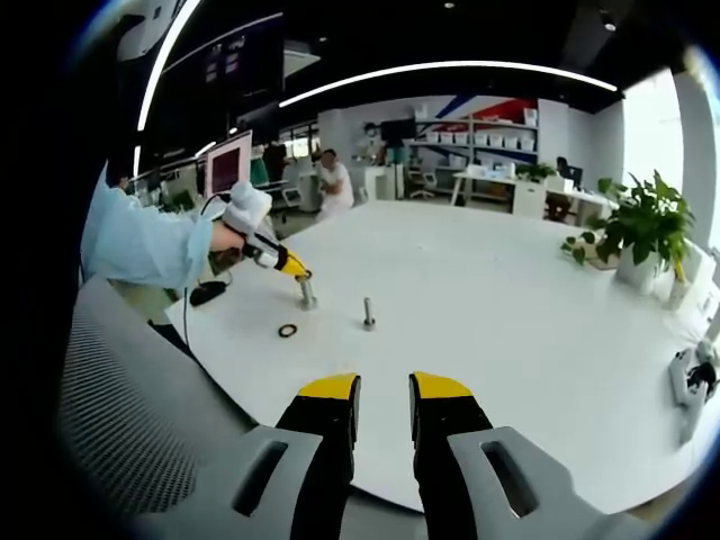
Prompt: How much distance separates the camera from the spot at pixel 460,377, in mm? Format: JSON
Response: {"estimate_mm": 288}

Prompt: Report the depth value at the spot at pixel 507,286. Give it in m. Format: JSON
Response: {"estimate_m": 0.478}

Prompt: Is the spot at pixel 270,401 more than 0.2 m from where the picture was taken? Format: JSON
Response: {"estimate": true}

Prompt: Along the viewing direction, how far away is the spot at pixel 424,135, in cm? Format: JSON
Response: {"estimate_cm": 488.5}

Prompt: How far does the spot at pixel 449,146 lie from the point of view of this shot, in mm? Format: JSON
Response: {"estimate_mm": 4680}

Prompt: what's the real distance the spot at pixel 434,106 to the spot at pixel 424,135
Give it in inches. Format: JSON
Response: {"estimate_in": 32.7}

